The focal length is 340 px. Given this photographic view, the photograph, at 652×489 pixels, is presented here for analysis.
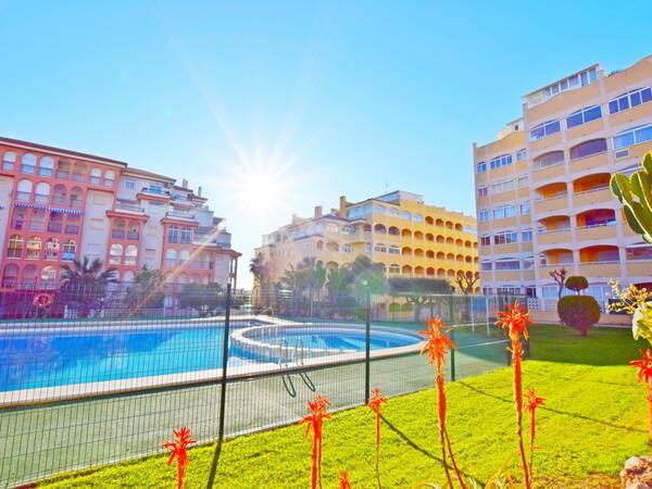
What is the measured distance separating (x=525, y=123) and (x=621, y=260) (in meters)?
14.0

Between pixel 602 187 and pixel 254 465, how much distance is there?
3197cm

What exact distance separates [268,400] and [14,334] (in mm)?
4582

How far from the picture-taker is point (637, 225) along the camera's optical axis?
582cm

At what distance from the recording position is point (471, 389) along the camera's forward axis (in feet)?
23.8

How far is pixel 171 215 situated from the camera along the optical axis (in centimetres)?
3869

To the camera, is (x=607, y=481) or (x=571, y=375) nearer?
(x=607, y=481)

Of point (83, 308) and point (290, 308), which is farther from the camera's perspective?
point (290, 308)

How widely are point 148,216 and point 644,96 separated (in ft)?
145

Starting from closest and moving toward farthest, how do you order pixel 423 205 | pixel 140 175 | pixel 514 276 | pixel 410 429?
pixel 410 429 → pixel 514 276 → pixel 140 175 → pixel 423 205

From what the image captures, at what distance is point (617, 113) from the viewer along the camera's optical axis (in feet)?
81.5

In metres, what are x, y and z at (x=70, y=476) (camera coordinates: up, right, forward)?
(-2.59, -2.86, 3.79)

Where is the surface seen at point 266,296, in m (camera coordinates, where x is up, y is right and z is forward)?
(-0.90, -1.03, 5.93)

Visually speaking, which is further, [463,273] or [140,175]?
[463,273]

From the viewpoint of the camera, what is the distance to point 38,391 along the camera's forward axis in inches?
233

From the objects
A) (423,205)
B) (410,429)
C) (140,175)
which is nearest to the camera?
(410,429)

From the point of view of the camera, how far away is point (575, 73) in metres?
30.4

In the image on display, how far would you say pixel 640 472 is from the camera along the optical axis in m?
3.57

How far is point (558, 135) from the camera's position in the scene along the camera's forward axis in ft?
91.7

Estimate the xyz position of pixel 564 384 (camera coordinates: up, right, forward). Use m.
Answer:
(-3.12, 5.33, 7.58)

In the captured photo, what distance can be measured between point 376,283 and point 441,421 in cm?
3320

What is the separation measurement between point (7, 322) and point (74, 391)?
1.81 meters

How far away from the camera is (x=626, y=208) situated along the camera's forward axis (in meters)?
5.74
